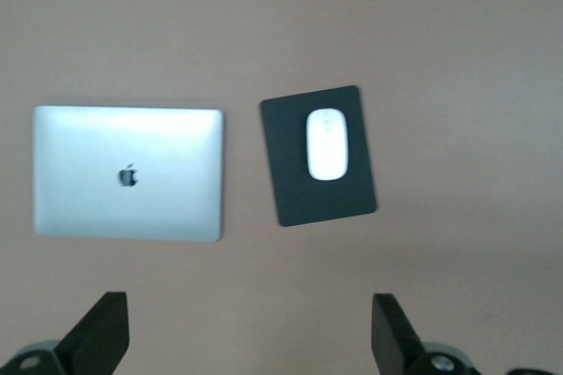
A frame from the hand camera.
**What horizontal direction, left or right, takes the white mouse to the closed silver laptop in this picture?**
Left.

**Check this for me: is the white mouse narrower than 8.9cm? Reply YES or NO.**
YES.

